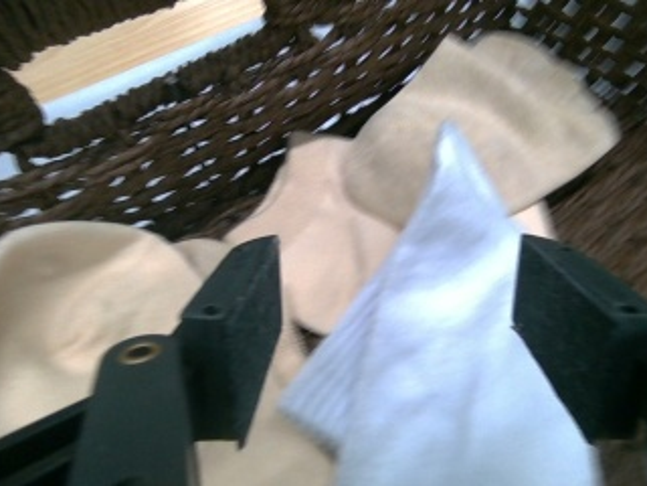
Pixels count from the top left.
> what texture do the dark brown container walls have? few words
Woven, wicker-like
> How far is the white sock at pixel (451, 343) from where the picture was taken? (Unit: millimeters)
144 millimeters.
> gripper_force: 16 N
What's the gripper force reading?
The gripper force reads 16 N.
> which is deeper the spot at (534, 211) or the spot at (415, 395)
The spot at (534, 211).
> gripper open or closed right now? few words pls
Open, jaws apart
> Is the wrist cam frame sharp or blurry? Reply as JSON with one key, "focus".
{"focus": "blurry"}
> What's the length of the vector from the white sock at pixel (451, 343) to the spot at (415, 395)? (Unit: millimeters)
22 millimeters.
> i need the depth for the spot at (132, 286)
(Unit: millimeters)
151 millimeters.
